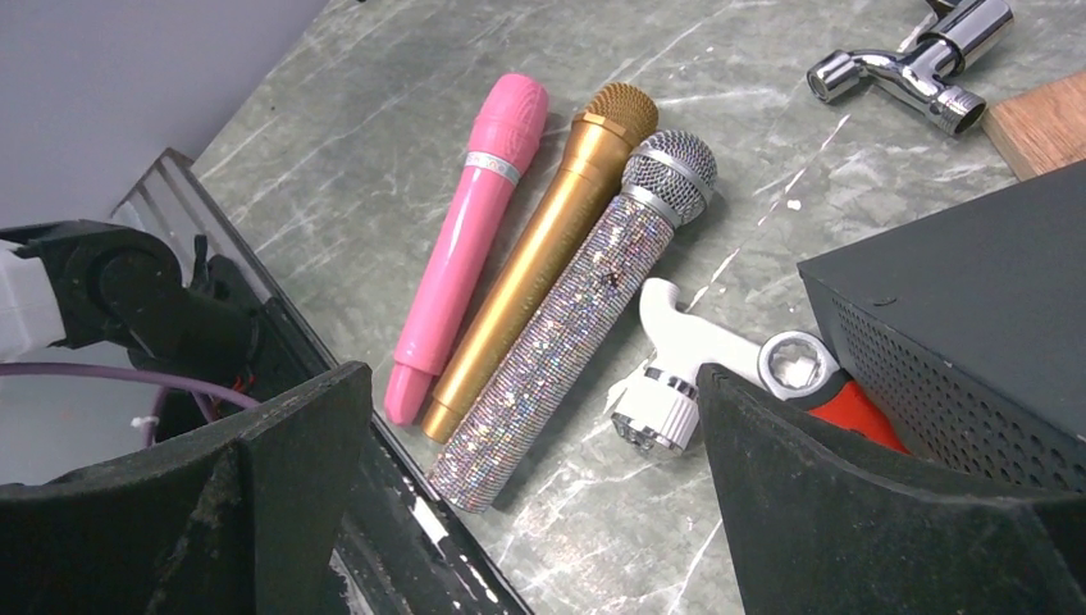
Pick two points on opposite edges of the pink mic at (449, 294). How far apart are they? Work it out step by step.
Physical size ≈ 23.2 cm
Edges: (405, 423), (526, 77)
Apparent size = √((526 − 405)² + (423 − 77)²) = 367 px
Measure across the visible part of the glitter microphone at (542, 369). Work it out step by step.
Physical size ≈ 22.7 cm
Edges: (453, 503), (696, 139)
Apparent size = √((696 − 453)² + (503 − 139)²) = 438 px
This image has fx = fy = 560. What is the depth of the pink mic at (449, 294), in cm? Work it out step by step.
Distance from the camera = focal length × physical size / apparent size = 560 × 23.2 / 367 = 35.4 cm
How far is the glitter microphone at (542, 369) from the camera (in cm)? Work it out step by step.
Distance from the camera = focal length × physical size / apparent size = 560 × 22.7 / 438 = 29.0 cm
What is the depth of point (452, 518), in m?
0.32
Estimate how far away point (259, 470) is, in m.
0.09
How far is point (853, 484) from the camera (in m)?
0.07
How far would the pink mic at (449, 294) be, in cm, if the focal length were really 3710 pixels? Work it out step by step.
Distance from the camera = focal length × physical size / apparent size = 3710 × 23.2 / 367 = 234.5 cm
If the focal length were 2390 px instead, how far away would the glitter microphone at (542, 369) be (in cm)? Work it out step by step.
Distance from the camera = focal length × physical size / apparent size = 2390 × 22.7 / 438 = 123.9 cm
